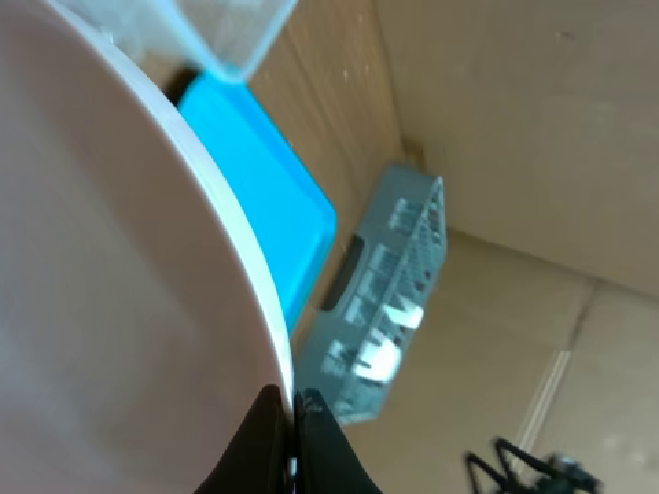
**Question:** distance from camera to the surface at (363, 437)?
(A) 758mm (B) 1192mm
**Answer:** (B) 1192mm

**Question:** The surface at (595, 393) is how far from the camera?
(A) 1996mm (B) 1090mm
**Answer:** (B) 1090mm

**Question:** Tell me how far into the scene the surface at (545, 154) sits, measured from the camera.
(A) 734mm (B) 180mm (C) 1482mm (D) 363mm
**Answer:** (A) 734mm

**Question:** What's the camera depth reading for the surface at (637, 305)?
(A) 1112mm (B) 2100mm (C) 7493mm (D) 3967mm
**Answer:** (A) 1112mm

